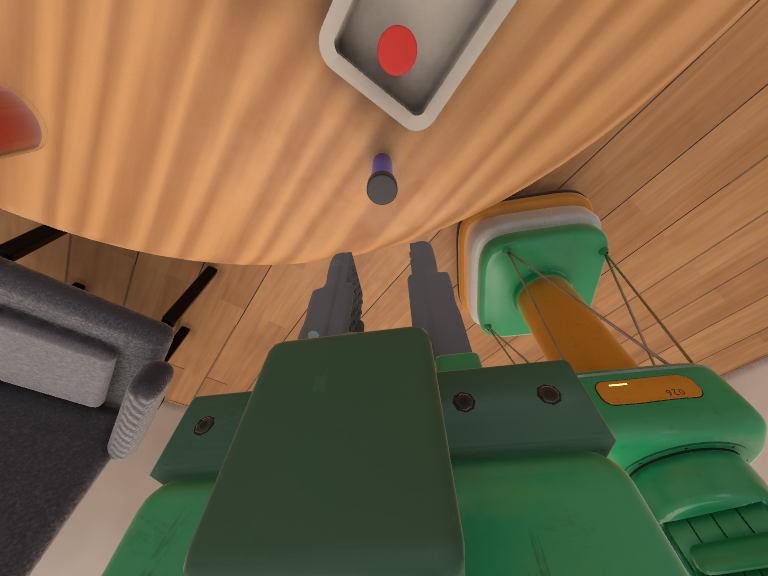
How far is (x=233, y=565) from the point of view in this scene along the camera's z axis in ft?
0.105

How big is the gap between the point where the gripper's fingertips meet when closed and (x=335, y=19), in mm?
229

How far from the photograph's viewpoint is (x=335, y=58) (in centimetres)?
26.0

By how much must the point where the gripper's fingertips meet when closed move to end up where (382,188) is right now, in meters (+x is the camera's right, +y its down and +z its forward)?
(-0.002, -0.080, 0.112)

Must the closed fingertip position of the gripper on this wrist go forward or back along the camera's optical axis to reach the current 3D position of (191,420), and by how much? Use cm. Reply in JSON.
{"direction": "back", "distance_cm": 8.4}

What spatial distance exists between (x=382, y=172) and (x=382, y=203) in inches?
1.05

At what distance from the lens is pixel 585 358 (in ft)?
2.284

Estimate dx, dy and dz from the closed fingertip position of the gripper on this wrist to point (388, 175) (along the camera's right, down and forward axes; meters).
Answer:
(0.004, -0.089, 0.106)

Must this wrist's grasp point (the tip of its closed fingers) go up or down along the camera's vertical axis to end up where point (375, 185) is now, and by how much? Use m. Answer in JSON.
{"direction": "up", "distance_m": 0.082}

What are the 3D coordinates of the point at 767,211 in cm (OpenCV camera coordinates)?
(146.0, -29.1, 114.9)

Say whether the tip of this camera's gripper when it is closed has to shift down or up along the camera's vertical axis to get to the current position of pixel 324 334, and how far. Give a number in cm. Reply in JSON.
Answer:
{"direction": "down", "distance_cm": 2.5}

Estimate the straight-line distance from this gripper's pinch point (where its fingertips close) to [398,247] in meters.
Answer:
1.103

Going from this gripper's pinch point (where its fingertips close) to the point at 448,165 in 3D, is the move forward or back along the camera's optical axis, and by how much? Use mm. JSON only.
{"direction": "forward", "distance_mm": 186}

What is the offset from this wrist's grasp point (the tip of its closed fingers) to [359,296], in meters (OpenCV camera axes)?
(-0.013, 0.014, -0.005)

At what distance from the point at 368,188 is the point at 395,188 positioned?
0.024 m

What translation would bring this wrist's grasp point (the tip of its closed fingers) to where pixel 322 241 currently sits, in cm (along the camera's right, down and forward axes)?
(-8.2, -5.3, 24.4)

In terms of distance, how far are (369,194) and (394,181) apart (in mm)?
25

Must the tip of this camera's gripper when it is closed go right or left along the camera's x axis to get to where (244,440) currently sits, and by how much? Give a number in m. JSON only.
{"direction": "left", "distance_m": 0.020}

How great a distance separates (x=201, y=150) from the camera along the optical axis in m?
0.336

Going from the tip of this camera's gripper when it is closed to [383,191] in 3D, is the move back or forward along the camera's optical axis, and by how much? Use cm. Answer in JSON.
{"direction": "forward", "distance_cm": 11.4}
